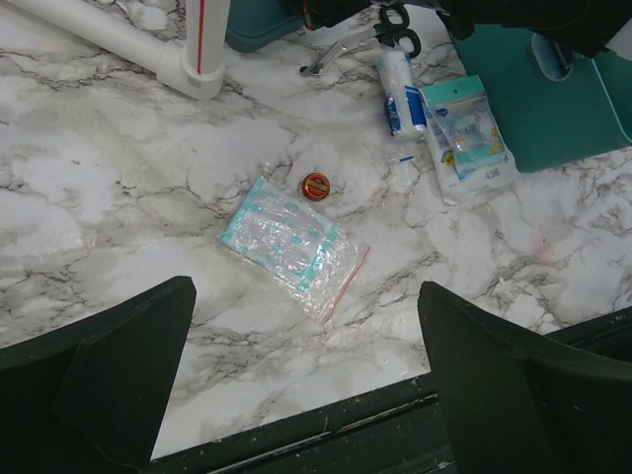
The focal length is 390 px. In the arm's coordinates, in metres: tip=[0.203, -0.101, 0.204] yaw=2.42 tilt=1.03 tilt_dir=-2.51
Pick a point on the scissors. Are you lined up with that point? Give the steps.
Scissors: pixel (389, 32)
Spot straight below the gripper: (234, 288)
Gap right in the picture: about 0.150 m
Gap up in the picture: about 0.265 m
Picture right, in the arm's axes = (cos(yaw), sin(yaw)) = (cos(2.42), sin(2.42)) = (-0.751, 0.661)
Picture up, in the arm's axes = (-sin(yaw), cos(yaw)) = (-0.661, -0.751)
Move = gap right * picture right + gap up * picture up = 0.150 * (-0.751, 0.661) + 0.265 * (-0.661, -0.751) = (-0.288, -0.100) m
New position = tip + move = (0.203, -0.101) + (-0.288, -0.100) = (-0.085, -0.201) m
Length of the move = sqrt((-0.288)^2 + (-0.100)^2) = 0.305 m
Lined up (within 0.02 m)? 0.305 >= 0.02, so no
